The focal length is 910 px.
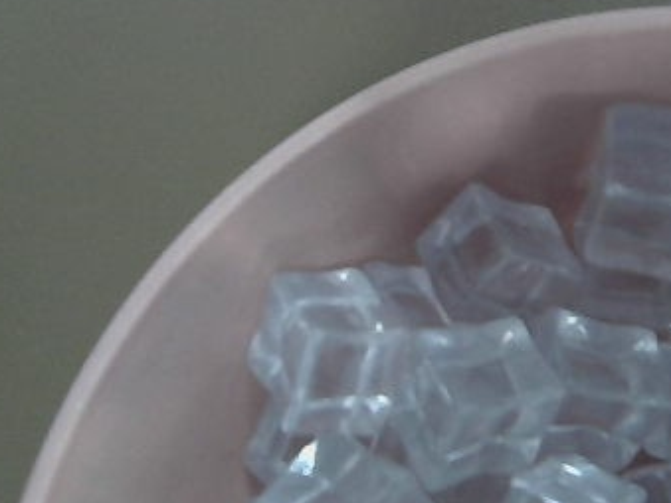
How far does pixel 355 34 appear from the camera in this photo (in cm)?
26.2

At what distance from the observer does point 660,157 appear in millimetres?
152

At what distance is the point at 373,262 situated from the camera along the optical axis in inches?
7.09

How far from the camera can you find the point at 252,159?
0.869 ft

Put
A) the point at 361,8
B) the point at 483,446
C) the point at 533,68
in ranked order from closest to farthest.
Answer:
the point at 533,68 < the point at 483,446 < the point at 361,8

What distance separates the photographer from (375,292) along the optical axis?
17.5cm

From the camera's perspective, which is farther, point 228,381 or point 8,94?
point 8,94

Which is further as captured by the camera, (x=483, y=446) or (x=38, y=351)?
(x=38, y=351)

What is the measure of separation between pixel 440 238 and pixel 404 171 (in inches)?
0.80

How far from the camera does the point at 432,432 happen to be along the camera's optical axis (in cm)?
16.7

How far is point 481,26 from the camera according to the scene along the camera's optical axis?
251 mm

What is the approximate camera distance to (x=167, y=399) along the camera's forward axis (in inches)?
6.32

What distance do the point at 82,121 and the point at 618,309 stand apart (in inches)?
7.05

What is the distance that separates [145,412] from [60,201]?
0.139m

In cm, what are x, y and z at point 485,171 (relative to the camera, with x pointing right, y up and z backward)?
(2.8, 1.5, -17.1)

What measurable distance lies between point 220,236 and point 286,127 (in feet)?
0.386

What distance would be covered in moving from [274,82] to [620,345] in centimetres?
13.7

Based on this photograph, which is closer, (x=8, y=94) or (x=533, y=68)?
(x=533, y=68)

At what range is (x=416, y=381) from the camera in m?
0.168

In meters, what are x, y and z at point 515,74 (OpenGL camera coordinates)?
(0.029, 0.029, -0.146)

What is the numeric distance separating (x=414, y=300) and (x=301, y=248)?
0.082 ft

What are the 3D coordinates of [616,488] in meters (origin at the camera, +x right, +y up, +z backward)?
(0.052, -0.044, -0.169)

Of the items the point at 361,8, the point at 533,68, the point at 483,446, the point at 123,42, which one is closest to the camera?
the point at 533,68
